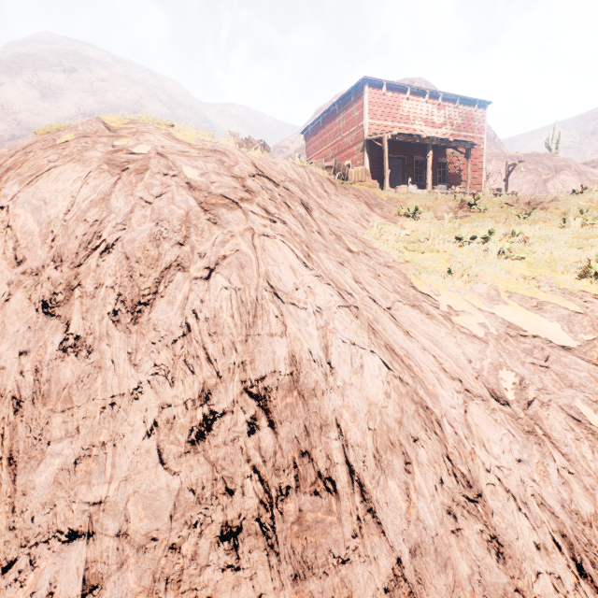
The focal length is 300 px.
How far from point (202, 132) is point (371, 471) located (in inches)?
309

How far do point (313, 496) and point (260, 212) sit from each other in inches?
111

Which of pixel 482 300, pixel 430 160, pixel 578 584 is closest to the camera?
pixel 578 584

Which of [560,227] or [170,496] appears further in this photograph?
[560,227]

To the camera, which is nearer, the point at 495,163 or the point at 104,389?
the point at 104,389

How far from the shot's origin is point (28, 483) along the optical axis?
2162mm

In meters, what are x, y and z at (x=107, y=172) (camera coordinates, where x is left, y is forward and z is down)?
(2.19, 3.43, -1.45)

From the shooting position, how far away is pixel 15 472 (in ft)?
7.20

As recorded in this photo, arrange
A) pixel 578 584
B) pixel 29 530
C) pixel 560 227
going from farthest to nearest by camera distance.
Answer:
pixel 560 227 > pixel 578 584 > pixel 29 530

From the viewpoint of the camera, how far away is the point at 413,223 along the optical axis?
834 centimetres

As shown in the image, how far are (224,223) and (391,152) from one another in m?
18.0

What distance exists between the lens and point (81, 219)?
303cm

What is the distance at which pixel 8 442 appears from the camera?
2.29m

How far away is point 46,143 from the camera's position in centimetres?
454

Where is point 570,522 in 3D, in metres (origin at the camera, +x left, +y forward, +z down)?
(-2.20, 2.43, 1.82)

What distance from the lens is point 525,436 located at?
110 inches

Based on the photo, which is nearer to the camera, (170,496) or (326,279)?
(170,496)

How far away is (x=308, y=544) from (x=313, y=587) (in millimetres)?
244

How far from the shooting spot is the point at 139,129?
16.8 ft

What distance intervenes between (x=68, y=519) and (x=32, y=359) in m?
1.29

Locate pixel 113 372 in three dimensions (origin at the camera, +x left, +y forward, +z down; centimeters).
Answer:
(149, 241, 59)

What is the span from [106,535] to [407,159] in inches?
821

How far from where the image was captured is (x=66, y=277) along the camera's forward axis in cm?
277
